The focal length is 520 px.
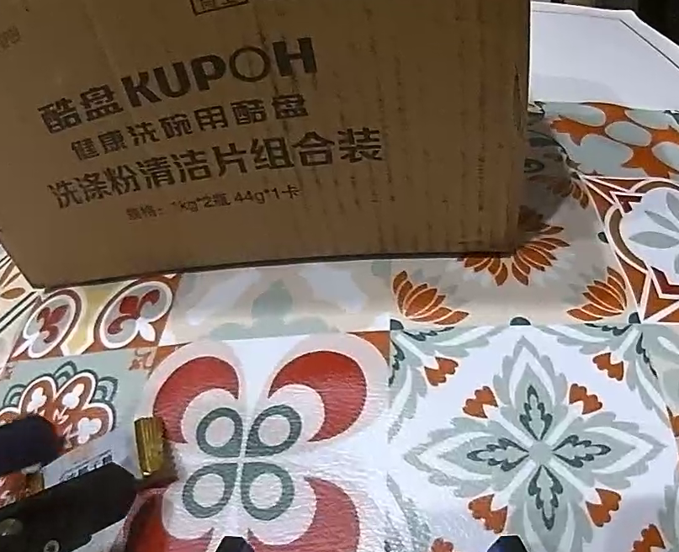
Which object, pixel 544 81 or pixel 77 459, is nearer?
pixel 77 459

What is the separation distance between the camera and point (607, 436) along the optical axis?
137 mm

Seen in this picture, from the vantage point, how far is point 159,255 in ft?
0.71

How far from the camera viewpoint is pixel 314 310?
19.4 cm

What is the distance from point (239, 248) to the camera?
0.693ft

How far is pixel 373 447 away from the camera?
14.8 cm

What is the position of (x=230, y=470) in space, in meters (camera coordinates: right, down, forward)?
(-0.035, 0.059, 0.151)

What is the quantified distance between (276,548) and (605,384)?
4.53 inches

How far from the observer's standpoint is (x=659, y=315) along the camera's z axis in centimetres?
16.7

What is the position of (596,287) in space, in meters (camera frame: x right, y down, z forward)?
(0.096, 0.000, 0.180)

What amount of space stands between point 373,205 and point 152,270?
0.345 ft

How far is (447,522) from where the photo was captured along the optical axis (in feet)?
0.42

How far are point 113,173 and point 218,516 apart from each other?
131mm

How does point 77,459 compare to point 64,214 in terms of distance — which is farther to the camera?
point 64,214

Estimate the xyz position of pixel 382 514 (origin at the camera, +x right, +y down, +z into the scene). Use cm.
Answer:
(1.2, 6.5, 13.2)

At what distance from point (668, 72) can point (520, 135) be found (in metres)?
0.30

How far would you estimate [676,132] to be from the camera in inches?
10.46

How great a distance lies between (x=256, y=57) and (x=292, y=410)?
11.3cm

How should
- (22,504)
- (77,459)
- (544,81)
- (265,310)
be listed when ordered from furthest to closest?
(544,81) → (265,310) → (77,459) → (22,504)

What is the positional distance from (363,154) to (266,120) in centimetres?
3.4

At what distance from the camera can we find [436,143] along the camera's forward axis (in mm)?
165

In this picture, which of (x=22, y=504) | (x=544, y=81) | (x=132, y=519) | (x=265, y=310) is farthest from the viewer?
(x=544, y=81)

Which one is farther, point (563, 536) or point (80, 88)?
point (80, 88)
